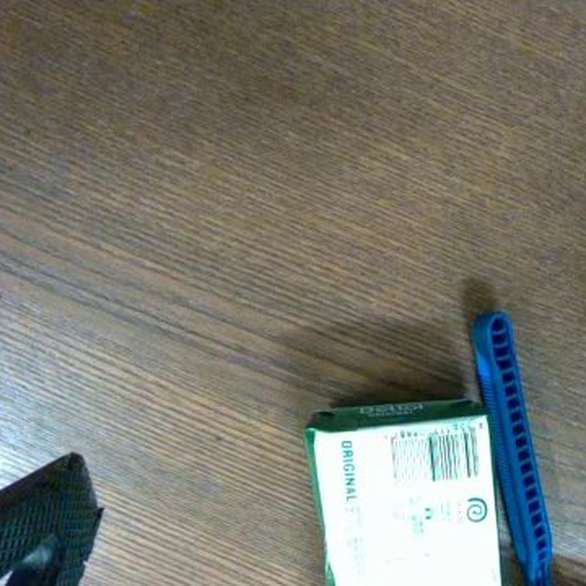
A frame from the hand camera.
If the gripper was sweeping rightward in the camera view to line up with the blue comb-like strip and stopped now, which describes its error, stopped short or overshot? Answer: stopped short
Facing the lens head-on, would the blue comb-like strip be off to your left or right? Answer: left
